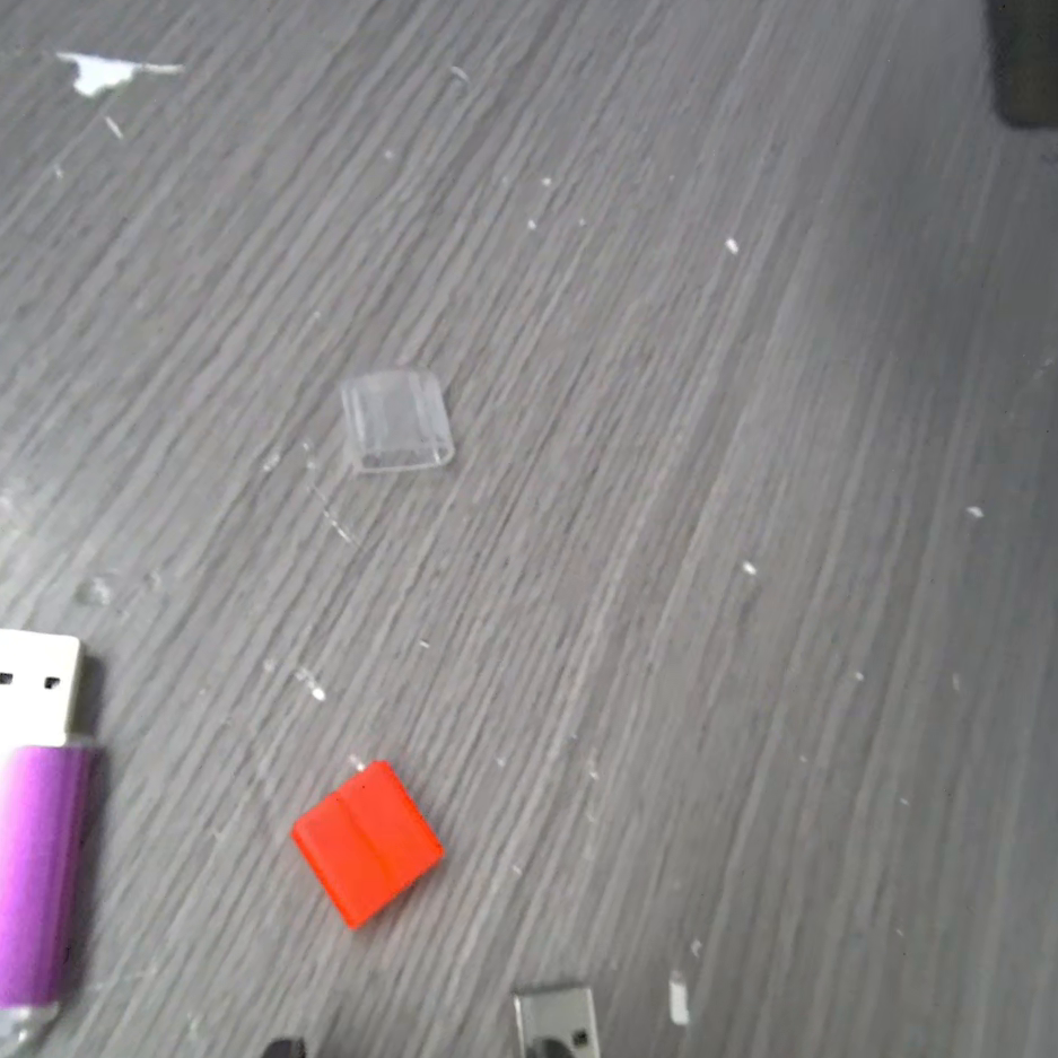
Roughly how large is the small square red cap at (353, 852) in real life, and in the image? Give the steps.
True size ≈ 1.6 cm
Edges: (317, 877), (418, 810)
Size in the image = √((418 - 317)² + (877 - 810)²) = 121 px
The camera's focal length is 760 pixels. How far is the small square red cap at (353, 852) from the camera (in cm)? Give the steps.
Depth = focal length · true size / size in the image = 760 · 1.6 / 121 = 10.0 cm
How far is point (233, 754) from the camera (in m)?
0.11
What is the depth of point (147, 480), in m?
0.12
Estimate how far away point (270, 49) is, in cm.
14.8
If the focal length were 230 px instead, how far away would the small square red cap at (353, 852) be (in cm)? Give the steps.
Depth = focal length · true size / size in the image = 230 · 1.6 / 121 = 3.0 cm
